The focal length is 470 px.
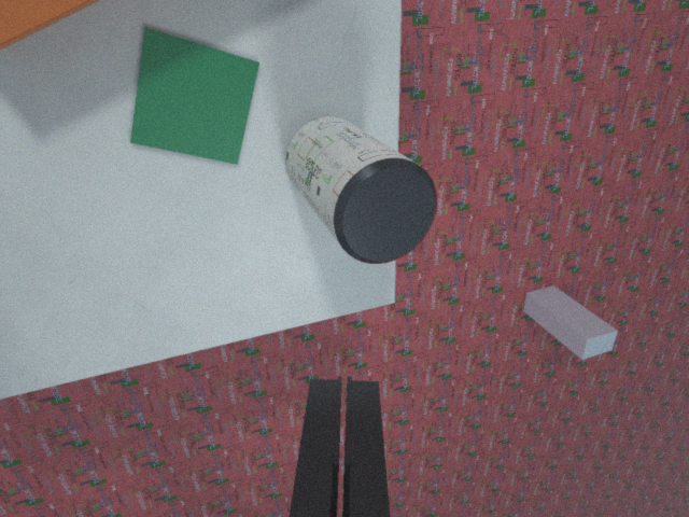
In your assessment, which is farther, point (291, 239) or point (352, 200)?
point (291, 239)

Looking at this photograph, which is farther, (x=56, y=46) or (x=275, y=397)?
(x=275, y=397)

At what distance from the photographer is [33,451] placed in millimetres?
1203

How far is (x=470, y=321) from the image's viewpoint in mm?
1547

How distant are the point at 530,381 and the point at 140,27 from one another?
185.4 centimetres

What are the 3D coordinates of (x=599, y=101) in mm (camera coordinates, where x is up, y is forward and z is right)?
(438, 1316, 712)

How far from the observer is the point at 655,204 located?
159.7 centimetres

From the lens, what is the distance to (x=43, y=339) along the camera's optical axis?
360mm

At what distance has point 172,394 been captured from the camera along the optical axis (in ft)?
4.169

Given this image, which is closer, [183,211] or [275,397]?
[183,211]

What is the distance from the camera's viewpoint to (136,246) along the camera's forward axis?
0.352m

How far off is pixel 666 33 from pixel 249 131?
1442 mm

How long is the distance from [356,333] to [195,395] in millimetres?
485

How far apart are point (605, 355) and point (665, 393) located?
2.068 ft

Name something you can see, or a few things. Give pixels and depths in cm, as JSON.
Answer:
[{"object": "can", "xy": [361, 190], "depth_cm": 25.7}, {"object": "tile", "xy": [192, 98], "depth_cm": 31.5}]

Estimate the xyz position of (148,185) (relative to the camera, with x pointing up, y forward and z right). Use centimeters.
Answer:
(5.2, 33.5, -14.0)

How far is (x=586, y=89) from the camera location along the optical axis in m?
1.282

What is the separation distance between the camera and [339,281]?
1.414 feet
